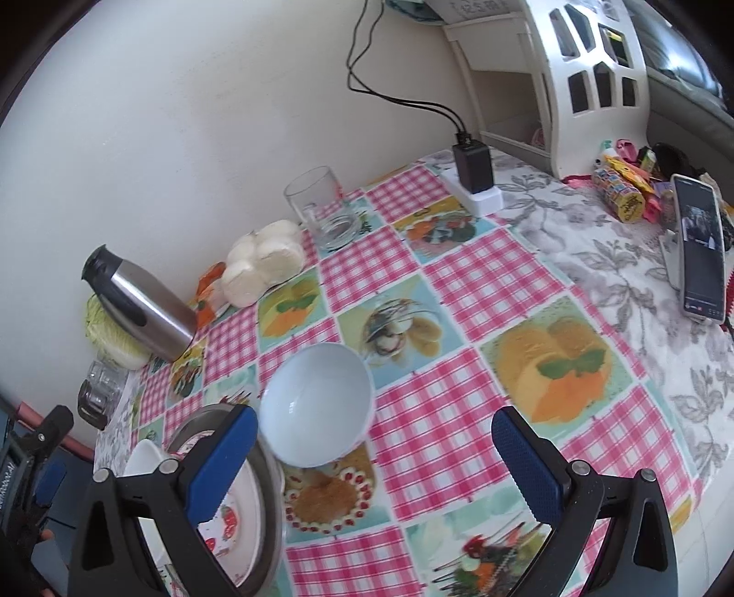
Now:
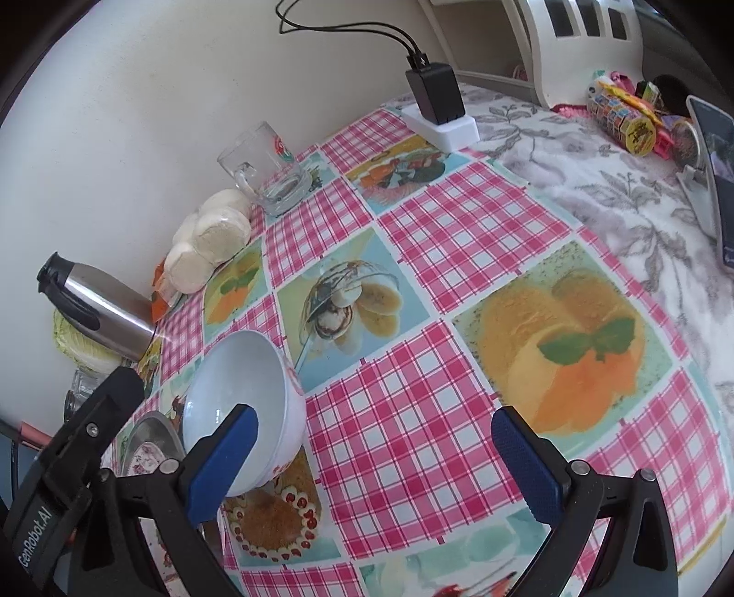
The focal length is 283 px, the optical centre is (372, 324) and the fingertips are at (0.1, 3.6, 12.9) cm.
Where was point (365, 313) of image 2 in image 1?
[415, 339]
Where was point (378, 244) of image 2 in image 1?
[424, 288]
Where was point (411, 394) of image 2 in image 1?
[450, 396]
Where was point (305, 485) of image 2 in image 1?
[363, 465]
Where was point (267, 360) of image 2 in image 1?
[346, 367]
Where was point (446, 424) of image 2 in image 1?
[473, 416]
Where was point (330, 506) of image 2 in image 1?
[384, 479]
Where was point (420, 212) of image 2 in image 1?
[456, 266]
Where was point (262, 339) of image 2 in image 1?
[347, 350]
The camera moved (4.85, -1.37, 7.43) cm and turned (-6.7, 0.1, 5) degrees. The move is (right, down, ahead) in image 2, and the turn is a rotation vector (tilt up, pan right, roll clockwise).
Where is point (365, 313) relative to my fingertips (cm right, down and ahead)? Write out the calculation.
Same point in image 1: (415, 339)
Lens distortion: small
Corrected for the turn = (415, 339) rotated by (6.7, -0.1, -5) degrees = (414, 302)
Parallax in x = 414 - 365 = 49 px
Pixels from centre = 414 - 372 = 42 px
Depth = (focal length * move right - pixels from centre * move ahead) / parallax = (283 * 4.85 - 42 * 7.43) / 49 = (1372.55 - 312.06) / 49 = 1060.49 / 49 = 21.6 cm
Right of the camera = (x - centre x) * depth / focal length = (365 - 372) * 21.6 / 283 = -0.5 cm
Down from the camera = (y - centre y) * depth / focal length = (313 - 324) * 21.6 / 283 = -0.8 cm
From the fingertips = (right, down, depth) - fingertips = (-0.5, -0.8, 21.6) - (0.1, 3.6, 12.9) = (-0.6, -4.4, 8.7) cm
Between the fingers? no
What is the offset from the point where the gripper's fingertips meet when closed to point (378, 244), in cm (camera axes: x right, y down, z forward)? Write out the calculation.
Same point in image 1: (424, 288)
Lens distortion: small
Corrected for the turn = (424, 288) rotated by (6.7, -0.1, -5) degrees = (420, 249)
Parallax in x = 420 - 378 = 42 px
Pixels from centre = 420 - 372 = 48 px
Depth = (focal length * move right - pixels from centre * move ahead) / parallax = (283 * 4.85 - 48 * 7.43) / 42 = (1372.55 - 356.64) / 42 = 1015.91 / 42 = 24.2 cm
Right of the camera ≈ 0.5 cm
Down from the camera ≈ -7.1 cm
From the fingertips = (right, down, depth) - fingertips = (0.5, -7.1, 24.2) - (0.1, 3.6, 12.9) = (0.4, -10.7, 11.3) cm
Between the fingers? no
